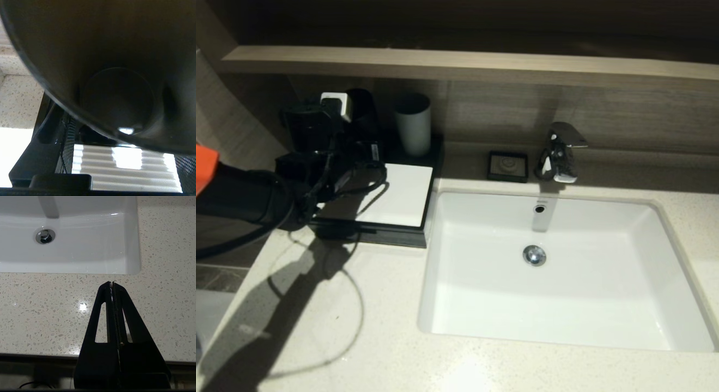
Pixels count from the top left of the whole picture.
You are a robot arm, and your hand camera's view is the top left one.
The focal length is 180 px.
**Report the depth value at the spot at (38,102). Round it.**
0.24 metres

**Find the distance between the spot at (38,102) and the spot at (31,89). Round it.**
0.02 metres

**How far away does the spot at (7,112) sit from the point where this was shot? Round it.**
0.23 metres

